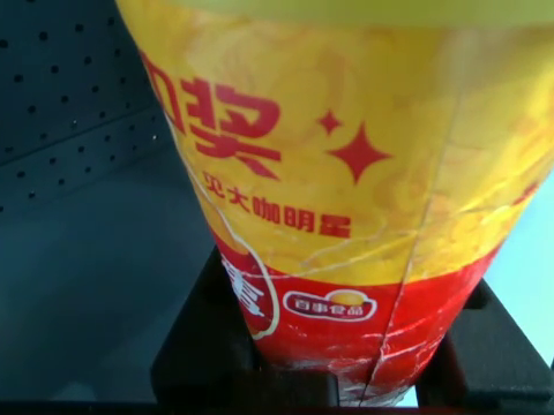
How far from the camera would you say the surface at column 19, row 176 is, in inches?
12 inches from the camera.
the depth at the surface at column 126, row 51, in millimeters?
That's 312 millimeters.
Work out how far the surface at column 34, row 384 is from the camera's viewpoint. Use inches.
I'd estimate 10 inches.
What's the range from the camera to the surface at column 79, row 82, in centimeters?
Estimated at 30 centimeters.
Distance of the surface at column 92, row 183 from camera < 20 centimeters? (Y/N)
N.
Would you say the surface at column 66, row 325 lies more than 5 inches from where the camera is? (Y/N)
Y.
